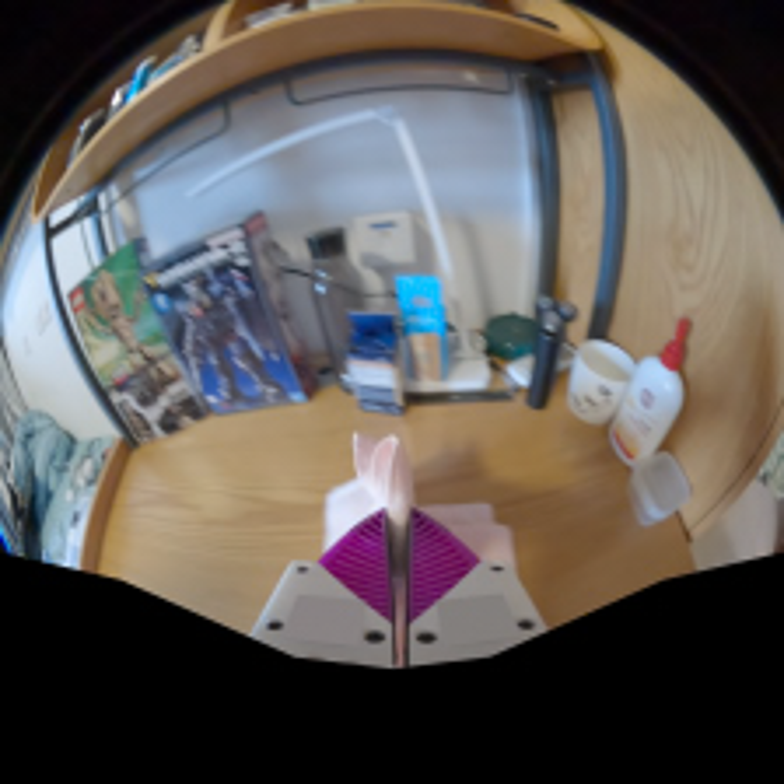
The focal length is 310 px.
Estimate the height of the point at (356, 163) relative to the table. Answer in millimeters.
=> ~348 mm
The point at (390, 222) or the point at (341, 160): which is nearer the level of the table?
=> the point at (390, 222)
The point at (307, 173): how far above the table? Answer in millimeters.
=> ~351 mm
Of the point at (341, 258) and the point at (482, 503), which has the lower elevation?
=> the point at (482, 503)
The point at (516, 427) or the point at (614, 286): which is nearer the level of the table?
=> the point at (516, 427)
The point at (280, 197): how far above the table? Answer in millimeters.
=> ~319 mm
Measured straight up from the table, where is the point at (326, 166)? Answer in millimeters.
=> ~354 mm
